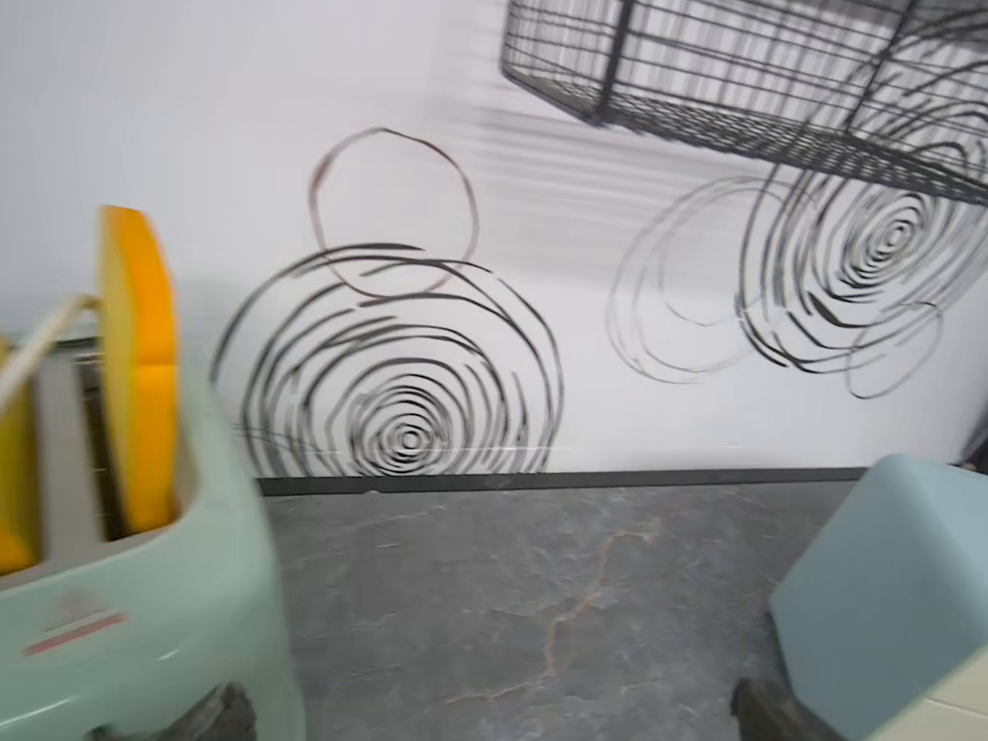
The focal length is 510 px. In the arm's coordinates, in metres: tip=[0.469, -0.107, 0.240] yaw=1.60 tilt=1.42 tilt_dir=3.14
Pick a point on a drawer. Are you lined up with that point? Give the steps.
Drawer: pixel (953, 567)
Going straight down, the gripper lands: below the picture
Offset right in the picture ≈ 0.257 m
Offset up in the picture ≈ 0.121 m
Picture right, in the arm's axes = (cos(yaw), sin(yaw)) = (cos(1.60), sin(1.60)) = (-0.029, 1.000)
Picture up, in the arm's axes = (-sin(yaw), cos(yaw)) = (-1.000, -0.029)
Move = offset right · picture right + offset up · picture up = 0.257 · (-0.029, 1.000) + 0.121 · (-1.000, -0.029) = (-0.128, 0.253) m
Target = tip + move = (0.469, -0.107) + (-0.128, 0.253) = (0.341, 0.146) m
Length of the move = √((-0.128)² + 0.253²) = 0.284 m
Lined up (within 0.02 m)? 0.284 ≥ 0.02, so no
